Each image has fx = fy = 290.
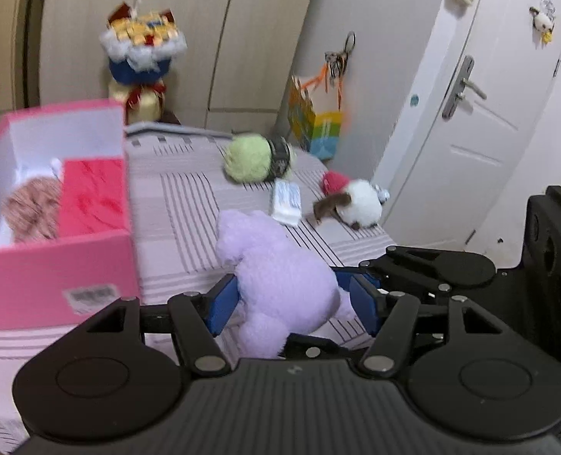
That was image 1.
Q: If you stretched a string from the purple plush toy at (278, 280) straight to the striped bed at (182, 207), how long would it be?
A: 276 mm.
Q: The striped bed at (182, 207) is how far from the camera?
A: 388 mm.
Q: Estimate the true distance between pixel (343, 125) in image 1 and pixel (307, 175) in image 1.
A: 469 mm.
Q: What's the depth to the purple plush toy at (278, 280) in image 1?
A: 155 mm.
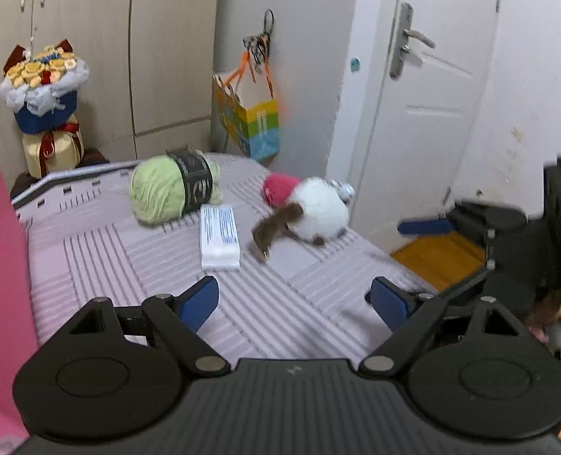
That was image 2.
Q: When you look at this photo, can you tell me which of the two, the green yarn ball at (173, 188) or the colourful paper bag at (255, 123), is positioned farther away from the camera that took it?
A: The colourful paper bag.
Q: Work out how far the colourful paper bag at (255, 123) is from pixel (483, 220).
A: 657 mm.
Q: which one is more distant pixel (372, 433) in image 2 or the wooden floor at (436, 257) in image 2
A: The wooden floor at (436, 257) in image 2.
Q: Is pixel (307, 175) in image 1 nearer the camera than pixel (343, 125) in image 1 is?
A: Yes.
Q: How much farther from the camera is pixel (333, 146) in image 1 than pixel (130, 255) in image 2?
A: 666 mm.
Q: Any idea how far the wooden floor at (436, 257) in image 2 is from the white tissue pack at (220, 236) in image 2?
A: 1362 mm.
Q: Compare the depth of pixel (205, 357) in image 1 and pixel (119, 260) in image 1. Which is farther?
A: Pixel (119, 260) in image 1.
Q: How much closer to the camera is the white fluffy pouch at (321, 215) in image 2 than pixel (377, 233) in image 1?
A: 151 mm.
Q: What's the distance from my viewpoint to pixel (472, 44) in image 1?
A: 585 mm.
